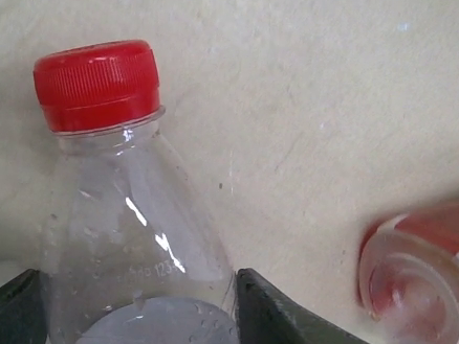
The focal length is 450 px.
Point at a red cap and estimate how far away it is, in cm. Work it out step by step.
Position in the image: (95, 79)
Edges: (38, 98), (157, 75)
Size in the image = sqrt((157 - 38)^2 + (98 - 75)^2) = 121 px
True size: about 3.1 cm
Depth = focal length * true size / size in the image = 450 * 3.1 / 121 = 11.5 cm
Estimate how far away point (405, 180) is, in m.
0.220
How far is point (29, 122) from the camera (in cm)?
14.7
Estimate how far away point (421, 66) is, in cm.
20.1
